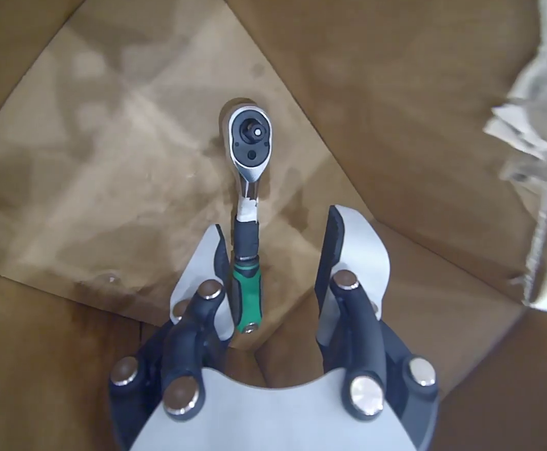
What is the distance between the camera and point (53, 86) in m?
0.13

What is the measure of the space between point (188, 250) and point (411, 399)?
18.5 centimetres

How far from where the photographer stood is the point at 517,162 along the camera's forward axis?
9.0 cm

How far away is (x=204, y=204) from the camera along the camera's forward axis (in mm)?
198

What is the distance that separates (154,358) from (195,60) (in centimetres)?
15.8

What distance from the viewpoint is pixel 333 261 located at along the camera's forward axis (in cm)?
9.3

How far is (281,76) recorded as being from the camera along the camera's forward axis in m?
0.17

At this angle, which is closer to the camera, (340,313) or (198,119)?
(340,313)

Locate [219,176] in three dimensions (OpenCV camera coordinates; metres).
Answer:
(-0.043, -0.035, 0.191)

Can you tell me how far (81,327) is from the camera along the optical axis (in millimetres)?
181

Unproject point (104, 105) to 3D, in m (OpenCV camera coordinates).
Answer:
(-0.100, -0.069, 0.143)

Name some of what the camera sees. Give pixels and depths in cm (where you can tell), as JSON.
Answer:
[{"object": "ratchet wrench", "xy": [248, 149]}, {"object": "box floor", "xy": [93, 160], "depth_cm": 15.4}]

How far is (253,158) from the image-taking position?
6.37 inches

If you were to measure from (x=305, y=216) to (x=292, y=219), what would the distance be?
0.01 metres

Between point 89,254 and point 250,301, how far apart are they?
133 mm

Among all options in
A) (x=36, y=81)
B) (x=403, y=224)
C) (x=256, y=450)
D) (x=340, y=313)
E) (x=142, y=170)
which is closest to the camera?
(x=256, y=450)

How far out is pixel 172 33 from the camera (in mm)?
136

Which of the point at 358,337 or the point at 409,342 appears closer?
the point at 358,337
